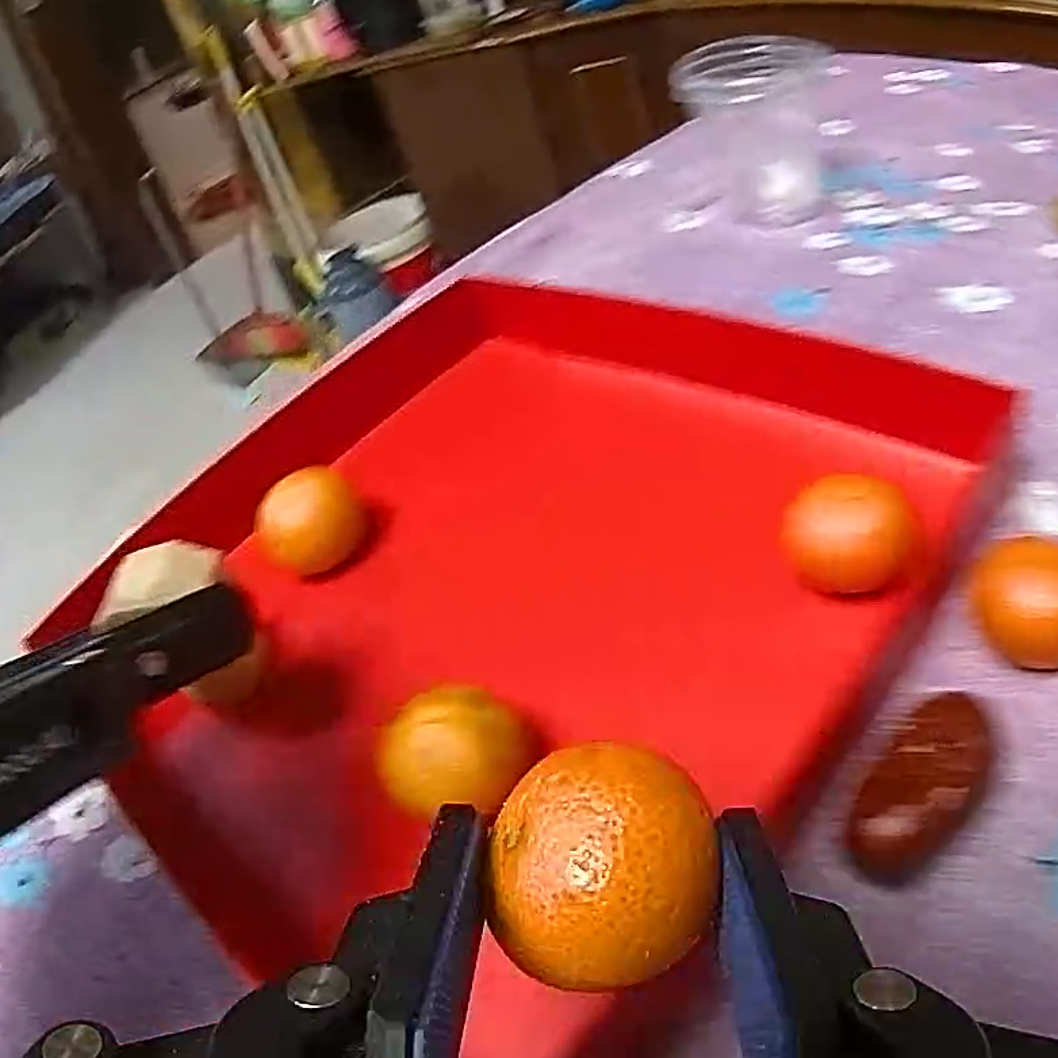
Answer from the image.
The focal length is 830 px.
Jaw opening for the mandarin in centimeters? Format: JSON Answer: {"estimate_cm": 3.0}
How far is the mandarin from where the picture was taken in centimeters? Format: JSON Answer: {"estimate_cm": 10.0}
